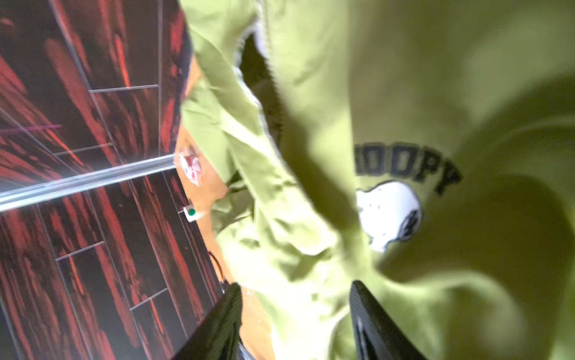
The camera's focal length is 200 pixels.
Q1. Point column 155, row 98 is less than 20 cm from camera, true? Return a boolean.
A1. false

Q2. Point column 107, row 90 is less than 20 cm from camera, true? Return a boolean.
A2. false

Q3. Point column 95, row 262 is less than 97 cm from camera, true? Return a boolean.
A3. true

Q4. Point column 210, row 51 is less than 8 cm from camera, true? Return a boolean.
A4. false

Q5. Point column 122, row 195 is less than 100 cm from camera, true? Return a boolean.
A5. true

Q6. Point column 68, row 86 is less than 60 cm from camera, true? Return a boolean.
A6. true

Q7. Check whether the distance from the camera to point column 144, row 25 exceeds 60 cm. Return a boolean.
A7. false

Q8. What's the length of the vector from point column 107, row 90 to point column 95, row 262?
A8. Just about 56.7 cm.

